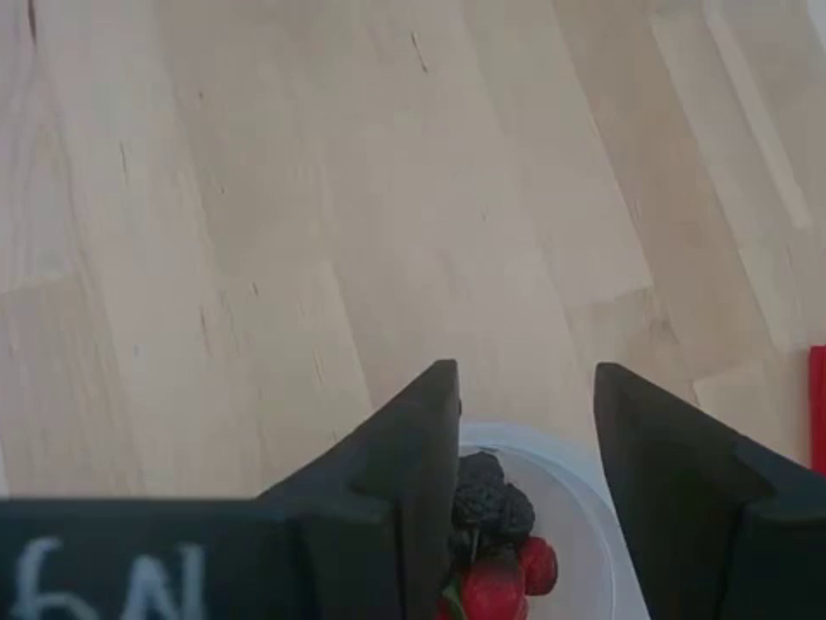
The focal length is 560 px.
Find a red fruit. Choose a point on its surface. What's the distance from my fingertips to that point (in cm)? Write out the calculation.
Where the fingertips would meet: at (532, 402), depth ≈ 10.9 cm
Red fruit: at (482, 582), depth ≈ 18.9 cm
Forward = object depth − fingertip depth = 18.9 − 10.9 = 8.0 cm
Right of the fingertips ≈ -0.9 cm
Down from the fingertips ≈ 7.5 cm
Distance = √(forward² + right² + down²) = √(8.0² + (-0.9)² + 7.5²) = 11.0 cm
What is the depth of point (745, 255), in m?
0.275
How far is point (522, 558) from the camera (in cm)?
21.0
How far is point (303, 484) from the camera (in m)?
0.063
